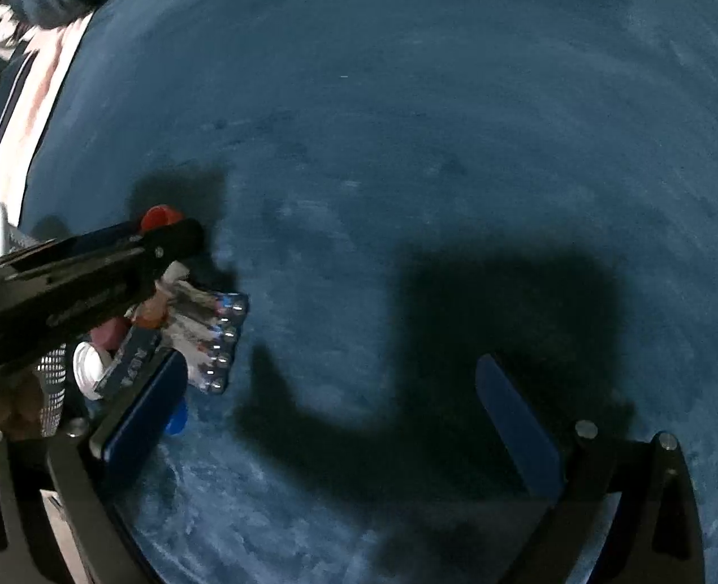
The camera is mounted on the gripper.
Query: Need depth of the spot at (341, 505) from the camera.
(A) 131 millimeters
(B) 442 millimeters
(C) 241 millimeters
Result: A
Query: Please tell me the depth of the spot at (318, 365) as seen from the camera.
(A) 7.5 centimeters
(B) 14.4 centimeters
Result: B
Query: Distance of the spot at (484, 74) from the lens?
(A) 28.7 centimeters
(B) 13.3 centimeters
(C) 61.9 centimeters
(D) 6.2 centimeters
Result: B
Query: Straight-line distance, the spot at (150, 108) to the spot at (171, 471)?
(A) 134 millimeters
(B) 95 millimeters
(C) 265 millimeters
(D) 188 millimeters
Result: C
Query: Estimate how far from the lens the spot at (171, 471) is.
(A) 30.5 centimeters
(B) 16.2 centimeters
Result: B
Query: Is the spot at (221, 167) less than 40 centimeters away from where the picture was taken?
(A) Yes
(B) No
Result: A
